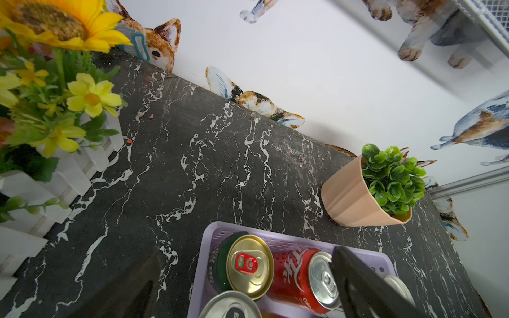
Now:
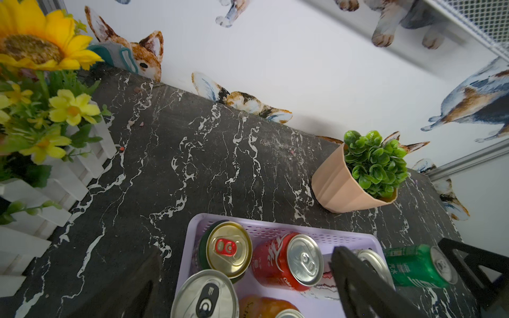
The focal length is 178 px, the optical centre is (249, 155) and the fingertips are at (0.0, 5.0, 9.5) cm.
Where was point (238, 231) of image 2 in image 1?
[260, 246]
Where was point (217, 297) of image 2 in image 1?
out of view
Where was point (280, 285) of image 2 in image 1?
[296, 304]
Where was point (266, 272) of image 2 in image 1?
[280, 288]
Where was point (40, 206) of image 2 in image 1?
[44, 204]
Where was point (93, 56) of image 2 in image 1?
[122, 38]
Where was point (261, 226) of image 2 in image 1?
[277, 238]
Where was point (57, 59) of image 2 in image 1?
[82, 37]
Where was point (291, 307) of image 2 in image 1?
out of view
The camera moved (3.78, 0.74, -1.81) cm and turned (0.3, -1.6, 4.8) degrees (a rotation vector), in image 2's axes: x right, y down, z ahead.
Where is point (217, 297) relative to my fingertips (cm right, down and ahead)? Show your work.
Same point in image 1: out of view, so can't triangulate
Estimated depth ≈ 15.6 cm
Right of the camera ≈ -2.7 cm
Down from the camera ≈ 11.7 cm
Offset = (right, down, depth) − fingertips = (-2.7, 11.7, 15.6) − (0.0, 5.0, 9.5) = (-2.7, 6.7, 6.1) cm
Between the fingers? no
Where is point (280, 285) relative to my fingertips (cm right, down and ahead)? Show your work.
Same point in image 1: (296, 304)
Lens distortion: small
With the camera's turn undone = (296, 304) rotated by (-0.3, 1.6, -4.8) degrees = (314, 302)
Shift in x = 314 − 280 = 34 px
Pixels from centre = 314 − 249 = 65 px
Depth = (focal length × move right − pixels from centre × move ahead) ÷ shift = (178 × 3.78 − 65 × (-1.81)) ÷ 34 = (672.84 − (-117.65)) ÷ 34 = 790.49 ÷ 34 = 23.2 cm
Right of the camera ≈ 4.2 cm
Down from the camera ≈ 15.9 cm
Offset = (right, down, depth) − fingertips = (4.2, 15.9, 23.2) − (0.0, 5.0, 9.5) = (4.2, 10.9, 13.7) cm
Between the fingers? no
